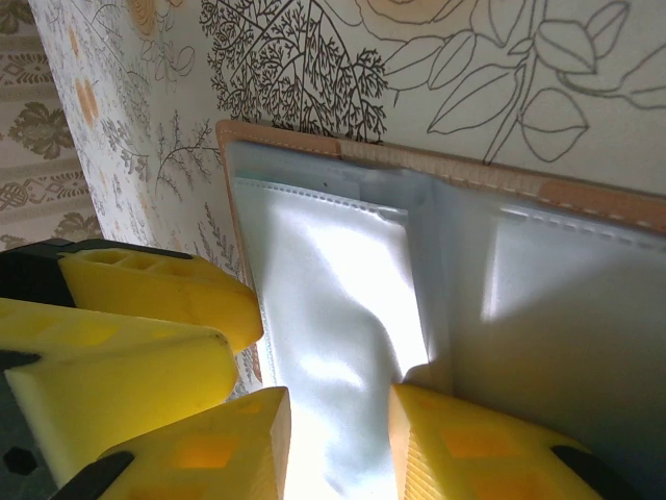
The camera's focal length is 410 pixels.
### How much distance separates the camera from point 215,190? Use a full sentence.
The photo places point 215,190 at a depth of 16.2 centimetres.

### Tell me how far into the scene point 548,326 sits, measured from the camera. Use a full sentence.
The depth of point 548,326 is 6.5 centimetres.

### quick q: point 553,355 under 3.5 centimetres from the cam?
no

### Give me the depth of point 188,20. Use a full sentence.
The depth of point 188,20 is 13.5 centimetres.

